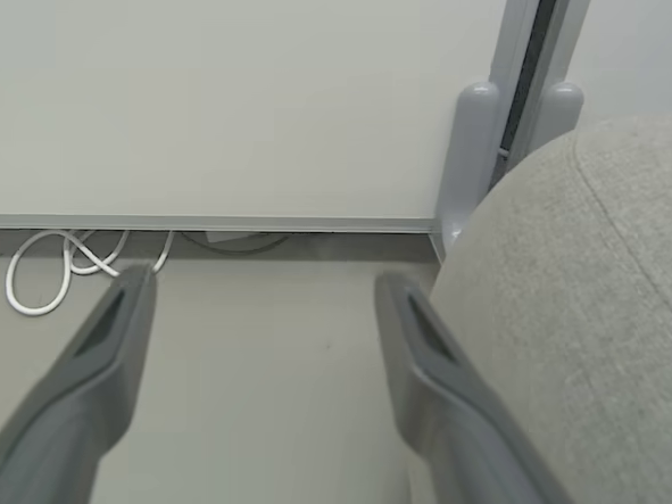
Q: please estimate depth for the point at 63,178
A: 59.0 cm or so.
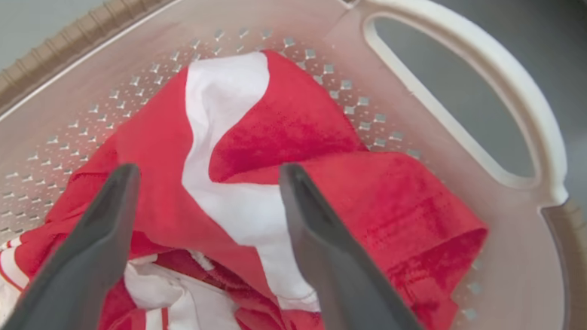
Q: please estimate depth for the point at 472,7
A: 35.8 cm or so.
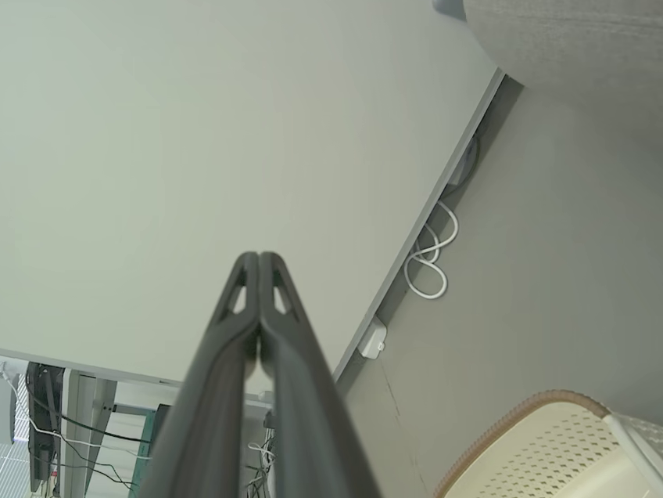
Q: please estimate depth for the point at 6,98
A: 53.8 cm or so.
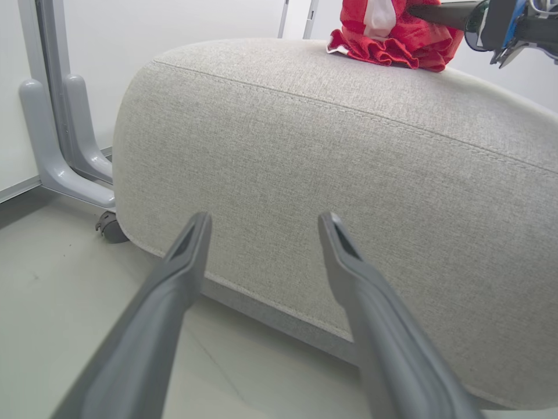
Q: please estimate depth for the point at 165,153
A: 27.5 cm or so.
